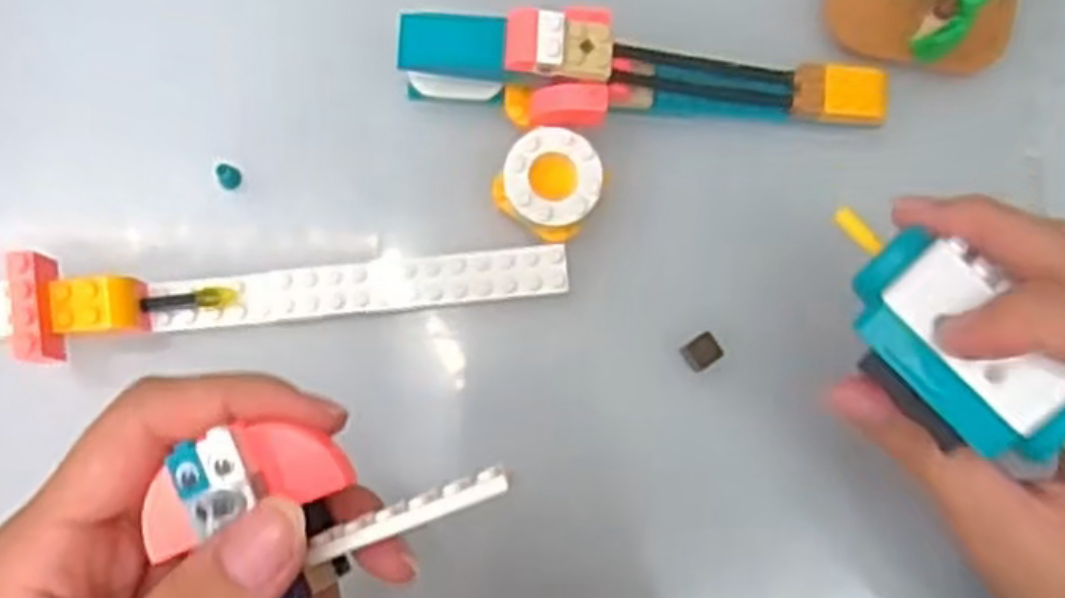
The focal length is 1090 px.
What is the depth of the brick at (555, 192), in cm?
35.5
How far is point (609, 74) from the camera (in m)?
0.33
